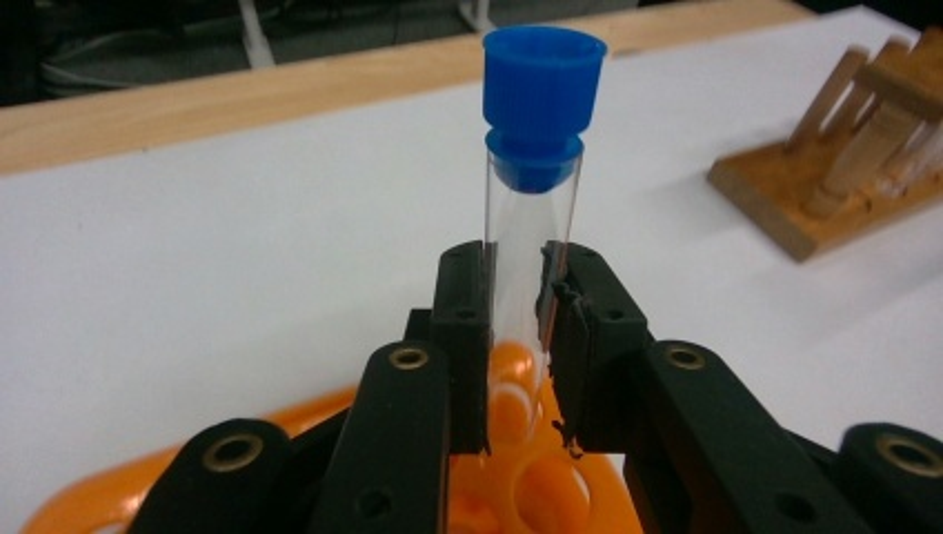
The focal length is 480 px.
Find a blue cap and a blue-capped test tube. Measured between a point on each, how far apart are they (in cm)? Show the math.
Blue cap: at (559, 107), depth: about 5.7 cm
Blue-capped test tube: at (525, 239), depth: about 7.0 cm
Gap across the image: about 1.5 cm
Depth gap = 7.0 - 5.7 = 1.3 cm
Straight-line distance = sqrt(gap across the image^2 + depth gap^2) = sqrt(1.5^2 + 1.3^2) = 2.0 cm
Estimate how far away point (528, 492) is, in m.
0.11
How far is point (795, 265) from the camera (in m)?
0.23
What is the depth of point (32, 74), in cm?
123.1
